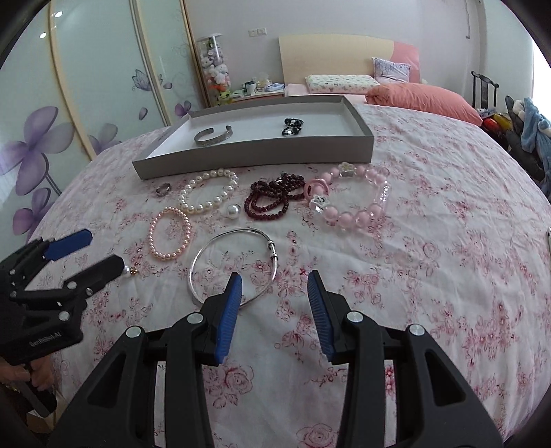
Is the point at <287, 108> nearer to the point the photo was taken from than the point at <267, 91>?
1. Yes
2. No
Answer:
1.
What's the length of the vector from the point at <287, 108> to the point at <117, 154>?
1. 0.07 meters
2. 0.13 meters
3. 0.44 meters
4. 0.24 meters
Answer:
3.
Who's closer to the camera, the point at <333, 91> or the point at <121, 204>?
1. the point at <333, 91>
2. the point at <121, 204>
Answer:
2.
Give me the depth of the point at <297, 100>.
1. 0.67 meters
2. 0.36 meters
3. 0.19 meters
4. 0.10 meters
Answer:
2.
I want to know how far the point at <117, 154> is from the camera.
1. 0.42 meters
2. 0.27 meters
Answer:
1.
